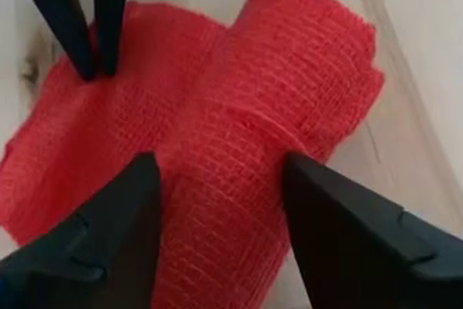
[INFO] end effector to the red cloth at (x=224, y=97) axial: 2 centimetres.
